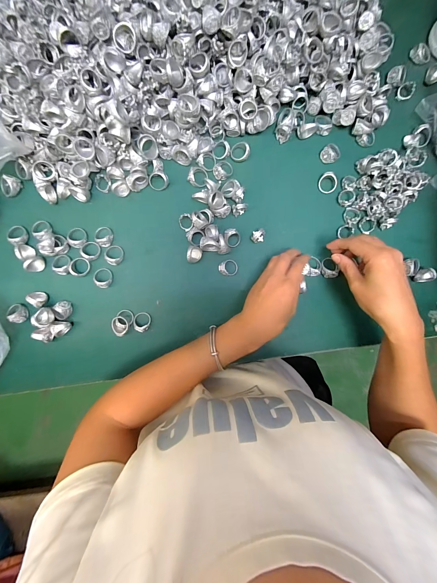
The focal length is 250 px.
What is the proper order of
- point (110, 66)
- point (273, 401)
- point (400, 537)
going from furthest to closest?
point (110, 66) > point (273, 401) > point (400, 537)

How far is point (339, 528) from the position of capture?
16.3 centimetres

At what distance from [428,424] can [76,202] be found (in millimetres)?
552

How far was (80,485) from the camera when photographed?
8.64 inches

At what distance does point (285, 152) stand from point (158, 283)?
0.274 metres

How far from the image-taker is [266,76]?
12.54 inches

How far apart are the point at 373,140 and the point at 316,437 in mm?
418

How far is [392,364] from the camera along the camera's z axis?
0.295 m

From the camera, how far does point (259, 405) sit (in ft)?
0.772

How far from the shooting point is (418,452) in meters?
0.251

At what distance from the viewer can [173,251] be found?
1.222 feet

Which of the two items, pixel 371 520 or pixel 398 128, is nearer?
pixel 371 520

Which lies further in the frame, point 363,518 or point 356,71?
point 356,71

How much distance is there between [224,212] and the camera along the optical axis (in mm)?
361

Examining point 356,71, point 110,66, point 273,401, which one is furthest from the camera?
point 356,71

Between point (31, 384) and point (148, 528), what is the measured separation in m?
0.292

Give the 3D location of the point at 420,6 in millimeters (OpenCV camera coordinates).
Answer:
(306, -431, 375)

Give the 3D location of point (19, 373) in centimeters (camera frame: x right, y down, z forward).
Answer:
(-28.2, 11.6, 35.1)

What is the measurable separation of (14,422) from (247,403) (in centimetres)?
113.9

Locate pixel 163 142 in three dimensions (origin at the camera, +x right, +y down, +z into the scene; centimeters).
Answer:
(-7.8, -21.0, 35.0)

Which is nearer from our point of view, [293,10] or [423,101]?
[293,10]

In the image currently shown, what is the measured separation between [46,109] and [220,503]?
433mm

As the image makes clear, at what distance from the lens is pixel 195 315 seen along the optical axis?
37.2 cm
